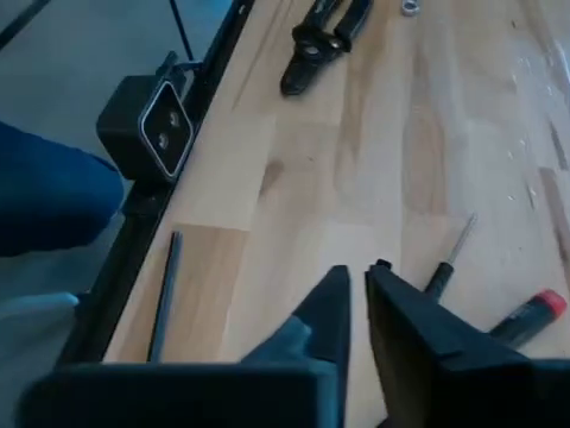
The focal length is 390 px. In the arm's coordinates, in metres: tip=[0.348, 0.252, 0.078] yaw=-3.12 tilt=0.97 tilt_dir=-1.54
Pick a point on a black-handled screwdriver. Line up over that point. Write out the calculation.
Black-handled screwdriver: at (444, 271)
Where the gripper would land: (349, 361)
Offset right in the picture ≈ 0.052 m
Offset up in the picture ≈ 0.045 m
Picture right, in the arm's axes = (cos(yaw), sin(yaw)) = (cos(-3.12), sin(-3.12)) = (-1.000, -0.022)
Picture up, in the arm's axes = (-sin(yaw), cos(yaw)) = (0.022, -1.000)
Move = offset right * picture right + offset up * picture up = 0.052 * (-1.000, -0.022) + 0.045 * (0.022, -1.000) = (-0.051, -0.046) m
Target = tip + move = (0.348, 0.252) + (-0.051, -0.046) = (0.297, 0.206) m
Distance to move = sqrt((-0.051)^2 + (-0.046)^2) = 0.069 m
Lined up already (within 0.02 m)? 0.069 >= 0.02, so no
